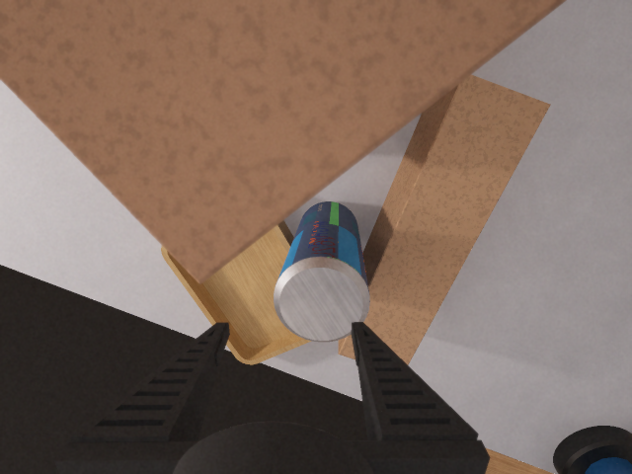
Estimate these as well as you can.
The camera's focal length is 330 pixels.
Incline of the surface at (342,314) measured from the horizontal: 0°
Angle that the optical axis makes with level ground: 70°
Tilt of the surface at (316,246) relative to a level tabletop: 90°
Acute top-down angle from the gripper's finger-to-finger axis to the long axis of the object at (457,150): 72°
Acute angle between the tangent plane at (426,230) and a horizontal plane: 0°
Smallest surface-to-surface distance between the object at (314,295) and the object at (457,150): 1 cm
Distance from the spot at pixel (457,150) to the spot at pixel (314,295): 13 cm
